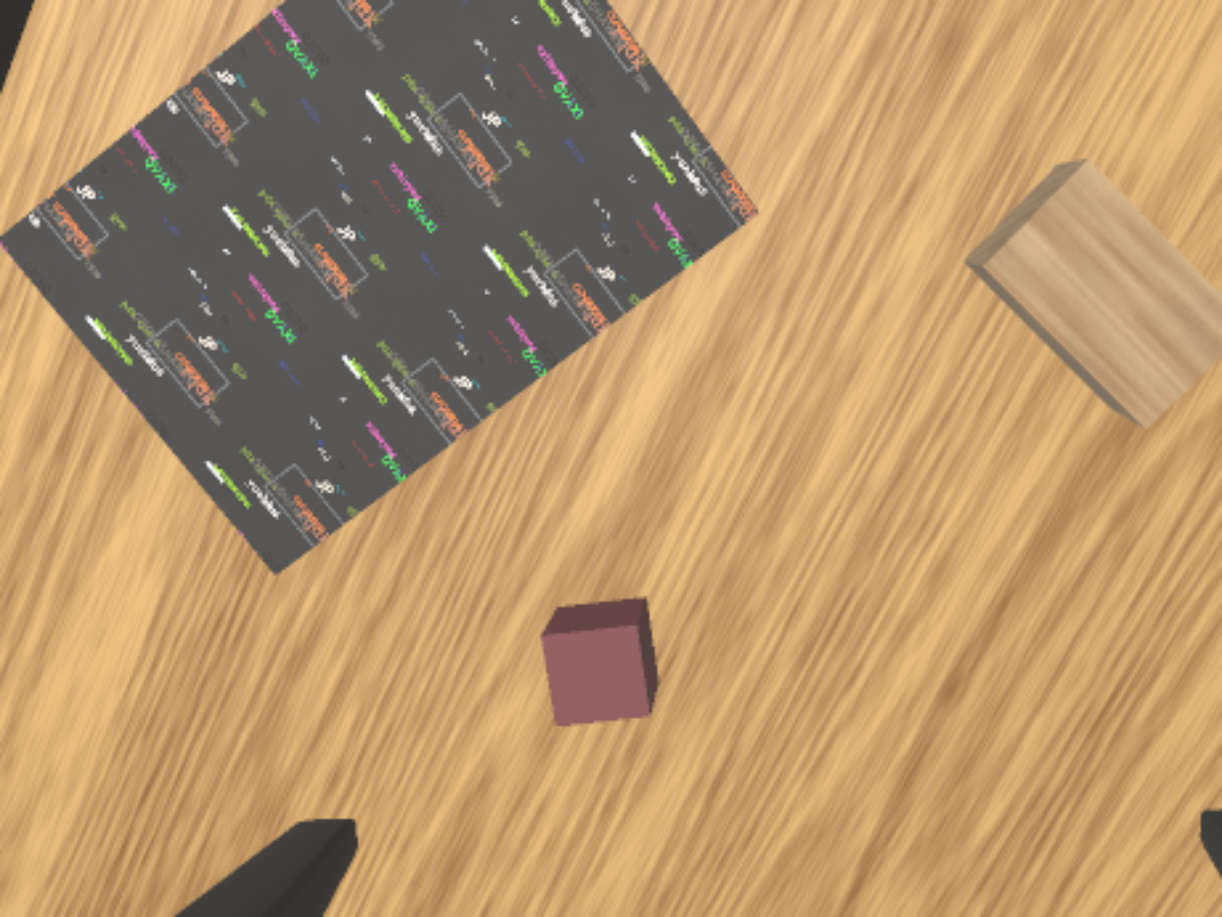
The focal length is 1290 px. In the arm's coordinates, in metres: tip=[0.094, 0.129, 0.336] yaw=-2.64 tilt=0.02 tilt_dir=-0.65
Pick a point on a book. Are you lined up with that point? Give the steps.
Book: pixel (372, 239)
Going straight down, the gripper lands at: (778, 434)
Offset right in the image ≈ -0.120 m
Offset up in the image ≈ 0.062 m
Image right, in the arm's axes = (cos(yaw), sin(yaw)) = (cos(-2.64), sin(-2.64)) = (-0.877, -0.481)
Image up, in the arm's axes = (-sin(yaw), cos(yaw)) = (0.481, -0.877)
Move = offset right × image right + offset up × image up = -0.120 × (-0.877, -0.481) + 0.062 × (0.481, -0.877) = (0.135, 0.003) m
New position = tip + move = (0.094, 0.129) + (0.135, 0.003) = (0.229, 0.132) m
Distance to move = √(0.135² + 0.003²) = 0.135 m
Lined up (within 0.02 m)? 0.135 ≥ 0.02, so no
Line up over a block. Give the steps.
Block: pixel (600, 661)
Going straight down, the gripper lands at: (778, 434)
Offset right in the image ≈ -0.055 m
Offset up in the image ≈ -0.065 m
Image right, in the arm's axes = (cos(yaw), sin(yaw)) = (cos(-2.64), sin(-2.64)) = (-0.877, -0.481)
Image up, in the arm's axes = (-sin(yaw), cos(yaw)) = (0.481, -0.877)
Move = offset right × image right + offset up × image up = -0.055 × (-0.877, -0.481) + (-0.065) × (0.481, -0.877) = (0.017, 0.083) m
New position = tip + move = (0.094, 0.129) + (0.017, 0.083) = (0.111, 0.212) m
Distance to move = √(0.017² + 0.083²) = 0.085 m
Lined up before moving (within 0.02 m)? 0.085 ≥ 0.02, so no
